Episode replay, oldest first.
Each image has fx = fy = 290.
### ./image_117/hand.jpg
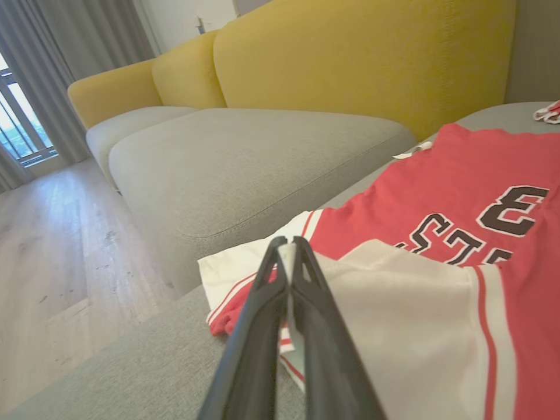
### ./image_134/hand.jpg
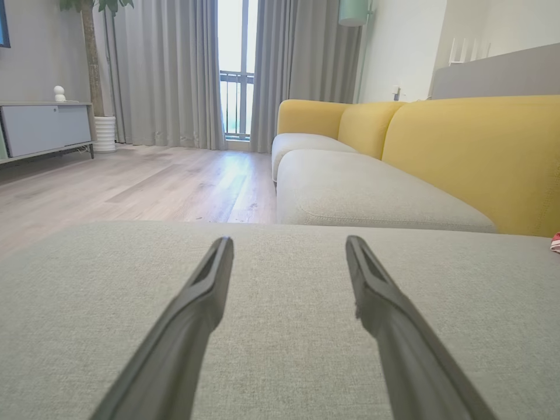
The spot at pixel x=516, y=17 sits 1.42 m from the camera.
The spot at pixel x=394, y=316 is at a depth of 0.07 m.
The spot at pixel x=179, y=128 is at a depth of 3.68 m.
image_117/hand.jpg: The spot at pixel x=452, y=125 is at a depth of 0.40 m.
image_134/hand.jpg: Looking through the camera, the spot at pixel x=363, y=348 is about 0.23 m away.
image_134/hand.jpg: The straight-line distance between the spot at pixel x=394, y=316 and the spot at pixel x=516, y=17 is 2.09 m.
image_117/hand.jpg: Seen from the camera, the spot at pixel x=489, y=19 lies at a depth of 0.56 m.
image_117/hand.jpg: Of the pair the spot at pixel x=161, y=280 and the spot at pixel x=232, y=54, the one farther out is the spot at pixel x=232, y=54.
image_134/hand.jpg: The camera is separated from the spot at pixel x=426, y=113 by 1.25 m.
